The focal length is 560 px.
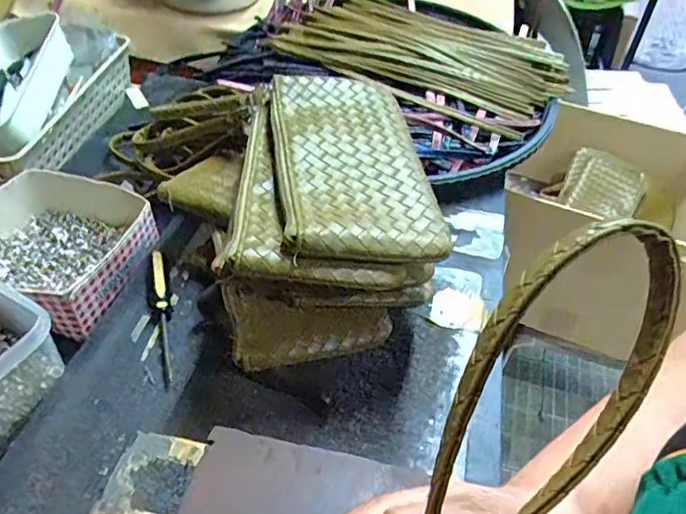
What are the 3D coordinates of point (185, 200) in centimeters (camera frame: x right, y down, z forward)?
(-13.0, -4.7, 46.3)

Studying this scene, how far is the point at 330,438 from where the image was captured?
39.4 centimetres

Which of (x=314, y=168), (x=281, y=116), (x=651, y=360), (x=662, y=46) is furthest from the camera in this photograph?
(x=662, y=46)

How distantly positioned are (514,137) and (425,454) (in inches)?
16.39

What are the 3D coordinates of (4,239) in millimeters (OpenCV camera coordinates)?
(-314, -16, 520)

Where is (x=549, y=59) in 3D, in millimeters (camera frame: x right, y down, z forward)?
(278, -265, 753)

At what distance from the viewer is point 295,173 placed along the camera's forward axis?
39.1cm

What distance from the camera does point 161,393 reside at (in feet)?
1.356

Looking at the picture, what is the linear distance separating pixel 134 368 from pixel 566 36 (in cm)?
121.0

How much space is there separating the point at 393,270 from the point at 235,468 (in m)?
0.150

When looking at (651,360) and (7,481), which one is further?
(7,481)

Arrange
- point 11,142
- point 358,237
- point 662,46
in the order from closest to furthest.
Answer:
1. point 358,237
2. point 11,142
3. point 662,46

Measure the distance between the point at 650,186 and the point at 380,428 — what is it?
0.778 metres

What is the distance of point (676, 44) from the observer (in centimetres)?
231.8

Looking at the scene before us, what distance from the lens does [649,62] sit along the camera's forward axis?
87.54 inches

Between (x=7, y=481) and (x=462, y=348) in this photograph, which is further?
(x=462, y=348)

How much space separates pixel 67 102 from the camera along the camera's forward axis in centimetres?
63.7

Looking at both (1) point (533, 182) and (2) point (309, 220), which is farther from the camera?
(1) point (533, 182)

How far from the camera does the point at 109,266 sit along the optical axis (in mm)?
460

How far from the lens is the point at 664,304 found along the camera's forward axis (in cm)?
16.6

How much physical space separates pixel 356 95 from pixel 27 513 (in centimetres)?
38.1

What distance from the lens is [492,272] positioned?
54.1cm

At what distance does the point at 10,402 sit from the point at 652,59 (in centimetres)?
248.5
